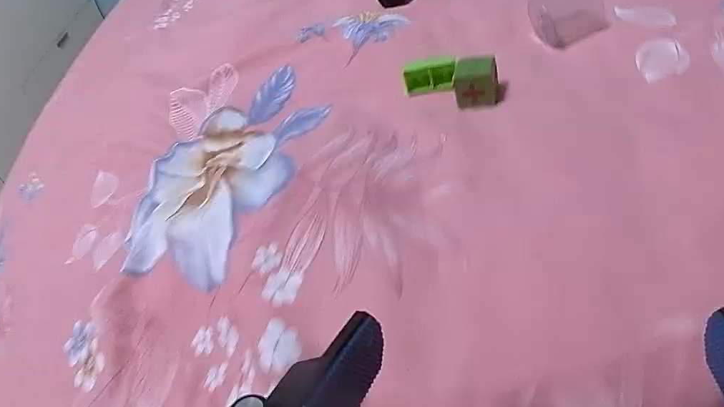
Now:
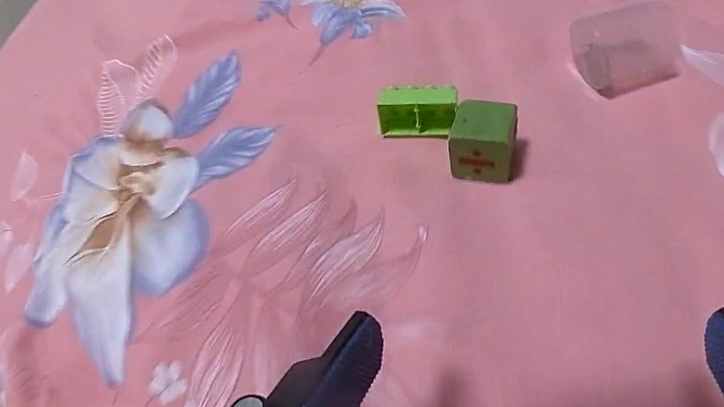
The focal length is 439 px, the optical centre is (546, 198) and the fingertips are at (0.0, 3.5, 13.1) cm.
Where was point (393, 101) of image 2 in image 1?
[413, 68]
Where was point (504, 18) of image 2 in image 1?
[482, 12]
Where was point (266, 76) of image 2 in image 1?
[316, 75]
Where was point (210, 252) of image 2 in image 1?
[297, 175]
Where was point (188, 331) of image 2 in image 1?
[282, 222]
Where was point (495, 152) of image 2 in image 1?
[483, 84]
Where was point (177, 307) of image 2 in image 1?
[272, 212]
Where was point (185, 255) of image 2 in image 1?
[277, 181]
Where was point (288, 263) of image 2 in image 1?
[354, 169]
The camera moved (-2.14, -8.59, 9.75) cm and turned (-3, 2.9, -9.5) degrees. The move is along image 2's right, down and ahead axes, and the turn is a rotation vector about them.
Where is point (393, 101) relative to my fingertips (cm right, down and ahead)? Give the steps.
Match in image 1: (413, 68)
Lens distortion: too large to triangulate
Estimated depth: about 21.6 cm
Right of the camera: about -8.0 cm
Down from the camera: about -5.1 cm
From the fingertips = (right, down, depth) - fingertips = (-8.0, -5.1, 21.6) - (0.0, 3.5, 13.1) = (-8.0, -8.6, 8.5) cm
Between the fingers? no
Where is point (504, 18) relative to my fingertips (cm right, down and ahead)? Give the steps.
Match in image 1: (482, 12)
Lens distortion: too large to triangulate
Estimated depth: about 29.2 cm
Right of the camera: about -3.0 cm
Down from the camera: about -12.7 cm
From the fingertips = (right, down, depth) - fingertips = (-3.0, -12.7, 29.2) - (0.0, 3.5, 13.1) = (-3.0, -16.2, 16.1) cm
Between the fingers? no
